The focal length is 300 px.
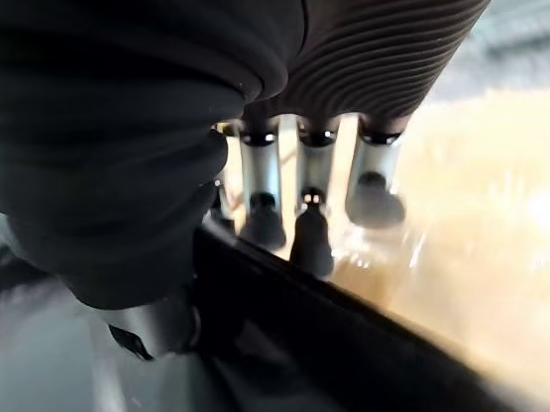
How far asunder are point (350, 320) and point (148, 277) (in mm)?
52

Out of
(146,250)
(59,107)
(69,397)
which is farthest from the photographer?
(69,397)

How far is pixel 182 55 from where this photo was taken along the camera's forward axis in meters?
0.050

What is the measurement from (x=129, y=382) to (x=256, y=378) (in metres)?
0.109

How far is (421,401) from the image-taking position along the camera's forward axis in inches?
2.41

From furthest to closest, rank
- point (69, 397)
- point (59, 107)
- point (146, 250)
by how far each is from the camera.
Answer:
point (69, 397)
point (146, 250)
point (59, 107)

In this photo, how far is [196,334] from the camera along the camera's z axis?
3.48 inches

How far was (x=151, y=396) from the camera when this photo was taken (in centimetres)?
8.6

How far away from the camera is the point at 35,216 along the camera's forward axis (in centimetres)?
5.8

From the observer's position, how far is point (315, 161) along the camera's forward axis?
130mm

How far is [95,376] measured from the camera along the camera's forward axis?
11.8 centimetres

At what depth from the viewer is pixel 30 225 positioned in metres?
0.060

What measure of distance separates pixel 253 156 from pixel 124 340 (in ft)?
0.260

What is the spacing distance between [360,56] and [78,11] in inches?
2.07

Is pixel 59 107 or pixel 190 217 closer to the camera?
pixel 59 107

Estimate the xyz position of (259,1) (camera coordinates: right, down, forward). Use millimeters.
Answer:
(-3, -34, 53)

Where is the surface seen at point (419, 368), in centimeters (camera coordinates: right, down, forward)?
(3.1, 3.6, 6.3)

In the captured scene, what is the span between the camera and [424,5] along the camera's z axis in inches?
2.33

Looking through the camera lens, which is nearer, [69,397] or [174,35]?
[174,35]

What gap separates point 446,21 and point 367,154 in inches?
2.38

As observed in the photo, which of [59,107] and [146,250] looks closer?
[59,107]

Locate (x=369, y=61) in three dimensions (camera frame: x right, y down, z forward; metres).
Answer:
(0.021, -0.032, 0.069)
